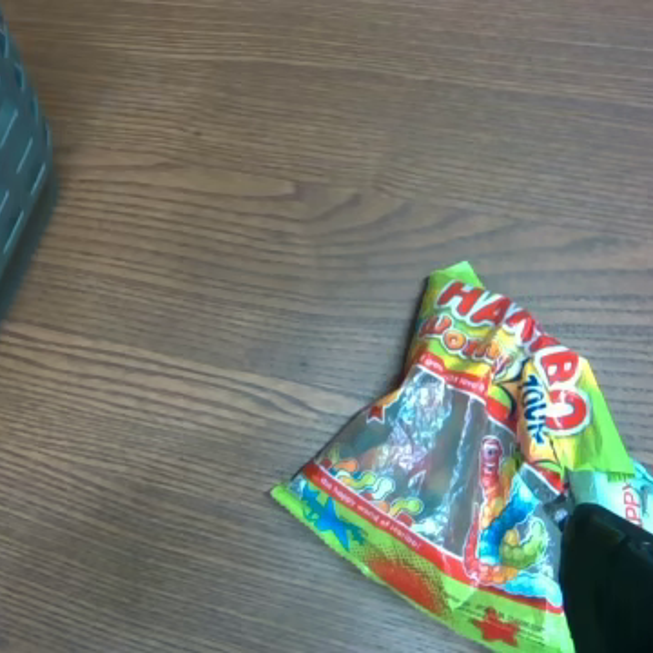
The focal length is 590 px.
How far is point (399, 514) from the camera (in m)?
0.27
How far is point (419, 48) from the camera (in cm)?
38.5
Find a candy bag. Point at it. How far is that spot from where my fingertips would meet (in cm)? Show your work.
Where the fingertips would meet: pixel (238, 537), depth: about 9.5 cm
Candy bag: pixel (428, 492), depth: about 26.7 cm
Forward = object depth - fingertip depth = 26.7 - 9.5 = 17.2 cm
Right of the fingertips: about 8.4 cm
Down from the fingertips: about 4.1 cm
Straight-line distance = sqrt(forward^2 + right^2 + down^2) = sqrt(17.2^2 + 8.4^2 + 4.1^2) = 19.6 cm
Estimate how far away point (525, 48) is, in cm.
37.7
